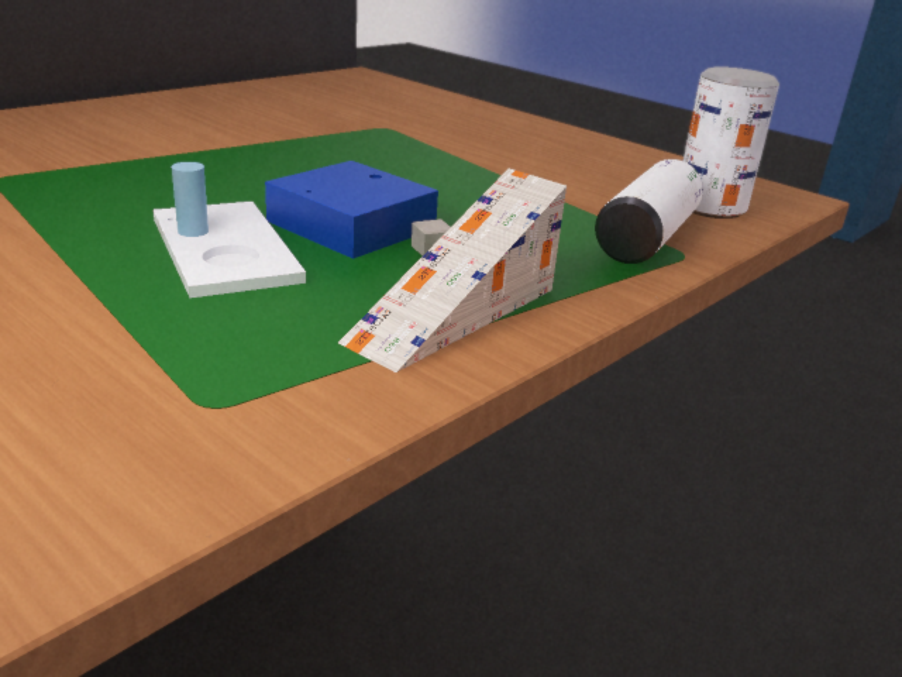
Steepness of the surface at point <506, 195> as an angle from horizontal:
25°
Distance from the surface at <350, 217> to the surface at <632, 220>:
21.0 centimeters
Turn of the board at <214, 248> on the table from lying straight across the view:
64°
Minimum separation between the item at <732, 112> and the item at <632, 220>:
2.1 centimeters
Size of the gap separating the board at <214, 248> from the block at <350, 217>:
0.5 centimeters
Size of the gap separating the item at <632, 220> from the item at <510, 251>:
7.6 centimeters
